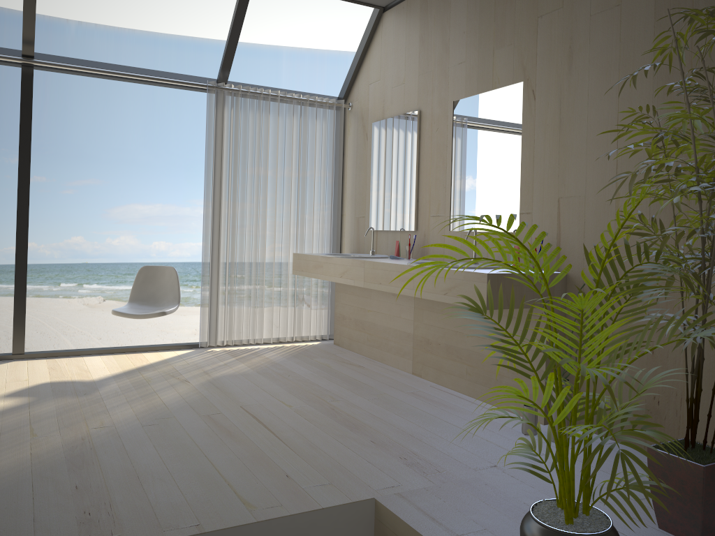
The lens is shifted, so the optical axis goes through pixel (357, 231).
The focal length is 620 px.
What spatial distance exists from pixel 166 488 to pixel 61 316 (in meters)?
12.9

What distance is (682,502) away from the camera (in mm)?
1950

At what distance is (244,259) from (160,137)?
10562 millimetres

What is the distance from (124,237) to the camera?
14241 millimetres

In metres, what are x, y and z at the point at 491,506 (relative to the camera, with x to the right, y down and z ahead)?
(0.47, 0.97, 2.17)

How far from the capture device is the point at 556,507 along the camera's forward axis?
170 centimetres

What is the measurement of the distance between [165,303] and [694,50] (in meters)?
3.55

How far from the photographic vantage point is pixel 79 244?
13873mm

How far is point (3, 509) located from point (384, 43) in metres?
4.00

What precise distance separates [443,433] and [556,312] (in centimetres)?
85

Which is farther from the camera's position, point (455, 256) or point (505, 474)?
point (455, 256)

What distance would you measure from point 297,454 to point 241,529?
657 millimetres

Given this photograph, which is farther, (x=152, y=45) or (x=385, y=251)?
(x=152, y=45)

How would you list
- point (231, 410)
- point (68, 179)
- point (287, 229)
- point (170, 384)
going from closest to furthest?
point (231, 410), point (170, 384), point (287, 229), point (68, 179)

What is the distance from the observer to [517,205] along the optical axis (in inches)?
140

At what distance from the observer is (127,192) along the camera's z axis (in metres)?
14.3

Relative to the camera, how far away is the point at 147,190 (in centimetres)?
1441

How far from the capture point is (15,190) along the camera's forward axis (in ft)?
43.5

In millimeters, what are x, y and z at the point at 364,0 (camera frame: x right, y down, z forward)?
(51, -1785, 4783)

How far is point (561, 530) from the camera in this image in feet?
5.13

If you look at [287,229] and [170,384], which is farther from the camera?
[287,229]

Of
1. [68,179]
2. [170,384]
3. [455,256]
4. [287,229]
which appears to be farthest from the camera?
[68,179]

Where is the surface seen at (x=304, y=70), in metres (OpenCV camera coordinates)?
(-1.33, -3.99, 15.35)
